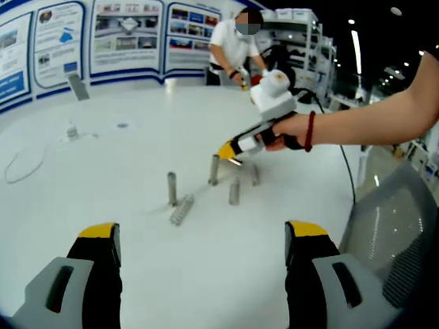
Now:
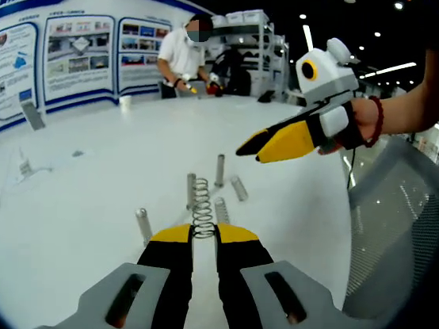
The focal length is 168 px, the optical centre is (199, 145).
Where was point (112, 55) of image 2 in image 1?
[160, 37]
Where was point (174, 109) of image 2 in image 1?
[217, 96]
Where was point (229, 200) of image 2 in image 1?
[244, 182]
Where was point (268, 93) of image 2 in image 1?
[309, 95]
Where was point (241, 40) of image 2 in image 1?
[290, 37]
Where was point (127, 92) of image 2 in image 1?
[172, 73]
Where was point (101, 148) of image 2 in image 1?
[144, 123]
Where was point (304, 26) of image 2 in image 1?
[353, 32]
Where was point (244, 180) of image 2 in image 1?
[260, 168]
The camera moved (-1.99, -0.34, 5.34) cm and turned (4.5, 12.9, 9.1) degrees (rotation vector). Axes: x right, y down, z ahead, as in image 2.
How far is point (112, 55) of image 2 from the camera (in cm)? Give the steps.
Same point in image 1: (160, 37)
Lens distortion: too large to triangulate
Depth ≈ 176.4 cm
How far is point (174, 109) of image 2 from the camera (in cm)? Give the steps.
Same point in image 1: (217, 96)
Lens distortion: small
With the camera's turn undone = (217, 96) rotated by (-4.5, -12.9, -9.1) degrees = (172, 111)
Parallax in x = 172 − 174 = -2 px, too small to triangulate
Depth ≈ 90.9 cm
